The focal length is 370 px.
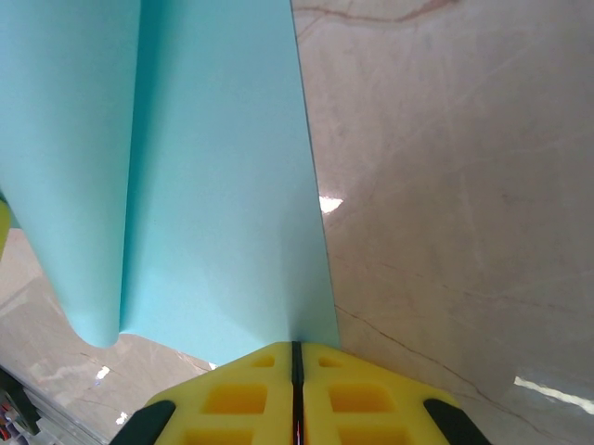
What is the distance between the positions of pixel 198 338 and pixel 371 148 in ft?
0.284

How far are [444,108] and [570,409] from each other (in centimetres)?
5.6

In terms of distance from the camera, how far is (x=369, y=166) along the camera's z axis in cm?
6.0

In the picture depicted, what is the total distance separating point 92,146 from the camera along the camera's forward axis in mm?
76

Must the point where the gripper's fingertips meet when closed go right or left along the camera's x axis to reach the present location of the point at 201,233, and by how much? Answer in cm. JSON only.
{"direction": "left", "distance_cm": 2.4}

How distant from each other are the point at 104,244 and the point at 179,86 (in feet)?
0.163

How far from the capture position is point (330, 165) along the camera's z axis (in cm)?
6.4

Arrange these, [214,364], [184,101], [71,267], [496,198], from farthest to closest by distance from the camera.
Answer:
[214,364] > [71,267] > [184,101] > [496,198]

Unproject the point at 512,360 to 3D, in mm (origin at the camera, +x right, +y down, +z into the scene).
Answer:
(39, 24, 63)

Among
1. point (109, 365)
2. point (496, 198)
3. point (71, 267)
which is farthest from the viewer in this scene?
point (109, 365)

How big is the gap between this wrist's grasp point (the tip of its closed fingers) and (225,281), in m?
0.028

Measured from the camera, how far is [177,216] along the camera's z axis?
9.1cm

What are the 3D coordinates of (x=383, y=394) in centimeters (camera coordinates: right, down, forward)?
(1.7, 3.2, 6.7)

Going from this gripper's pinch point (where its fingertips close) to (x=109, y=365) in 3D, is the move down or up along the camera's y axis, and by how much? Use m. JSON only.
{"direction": "down", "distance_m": 0.032}

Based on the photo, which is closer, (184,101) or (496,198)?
(496,198)

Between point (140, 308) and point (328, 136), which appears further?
point (140, 308)

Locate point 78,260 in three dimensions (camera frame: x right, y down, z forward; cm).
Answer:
(-5.7, 1.0, 9.7)

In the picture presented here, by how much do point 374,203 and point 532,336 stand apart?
0.110ft

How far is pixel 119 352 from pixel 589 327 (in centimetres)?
16.3

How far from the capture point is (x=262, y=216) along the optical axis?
77mm

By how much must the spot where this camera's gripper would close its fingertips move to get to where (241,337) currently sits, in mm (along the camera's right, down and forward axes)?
(-16, -3, 10)

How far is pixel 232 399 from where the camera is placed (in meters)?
0.071

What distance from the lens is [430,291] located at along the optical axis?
0.214 ft

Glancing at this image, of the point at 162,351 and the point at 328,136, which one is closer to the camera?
the point at 328,136

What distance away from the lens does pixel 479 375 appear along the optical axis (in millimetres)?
68

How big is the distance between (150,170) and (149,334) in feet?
0.235

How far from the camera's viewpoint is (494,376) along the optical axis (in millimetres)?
67
